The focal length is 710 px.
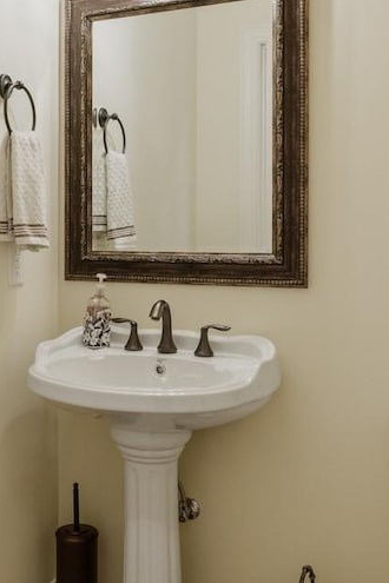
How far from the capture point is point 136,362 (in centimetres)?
209

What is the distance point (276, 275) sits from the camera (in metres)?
2.08

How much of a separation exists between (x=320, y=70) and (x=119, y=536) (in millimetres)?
1563

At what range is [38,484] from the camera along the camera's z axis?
2.26 metres

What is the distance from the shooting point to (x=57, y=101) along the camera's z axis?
7.54 ft

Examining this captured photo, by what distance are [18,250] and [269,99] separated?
0.85m

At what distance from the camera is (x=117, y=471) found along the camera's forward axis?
2312mm

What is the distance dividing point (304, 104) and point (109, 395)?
98cm

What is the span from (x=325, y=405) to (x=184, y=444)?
0.42m

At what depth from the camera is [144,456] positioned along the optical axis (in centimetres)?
195

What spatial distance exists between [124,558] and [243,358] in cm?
68

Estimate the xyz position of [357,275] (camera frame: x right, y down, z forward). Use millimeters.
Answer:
(444, -47, 2010)

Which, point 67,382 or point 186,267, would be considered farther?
point 186,267

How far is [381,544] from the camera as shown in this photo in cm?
204

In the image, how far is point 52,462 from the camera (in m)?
2.35

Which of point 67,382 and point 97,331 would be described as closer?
point 67,382

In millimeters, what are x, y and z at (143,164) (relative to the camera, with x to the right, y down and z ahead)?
(-162, -402, 2228)

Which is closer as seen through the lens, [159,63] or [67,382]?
[67,382]

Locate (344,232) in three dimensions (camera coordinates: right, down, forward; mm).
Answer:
(412, -165, 2017)

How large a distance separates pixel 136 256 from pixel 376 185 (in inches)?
29.3

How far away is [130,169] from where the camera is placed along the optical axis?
88.3 inches
